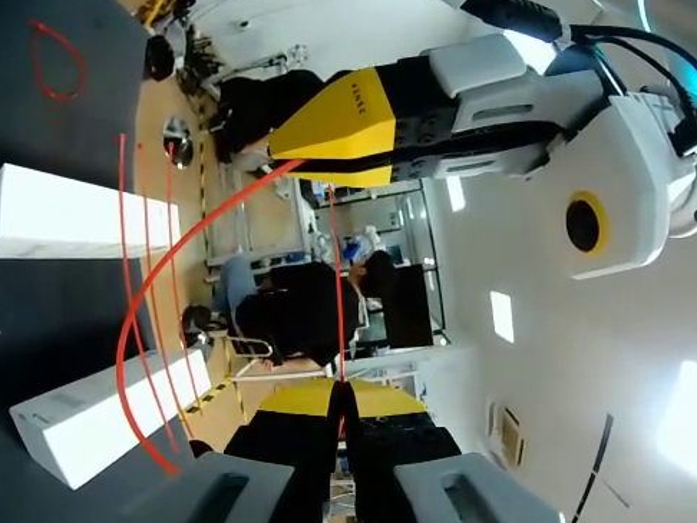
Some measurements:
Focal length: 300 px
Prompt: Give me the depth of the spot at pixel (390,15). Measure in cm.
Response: 220.3 centimeters

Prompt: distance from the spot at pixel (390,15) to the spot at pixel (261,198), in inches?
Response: 97.3 inches

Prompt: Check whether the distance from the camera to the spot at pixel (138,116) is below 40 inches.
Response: no

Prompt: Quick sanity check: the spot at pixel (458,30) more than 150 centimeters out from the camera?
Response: yes

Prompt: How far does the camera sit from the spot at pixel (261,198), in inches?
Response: 131.4 inches

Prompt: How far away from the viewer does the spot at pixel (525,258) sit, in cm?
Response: 266.6 centimeters

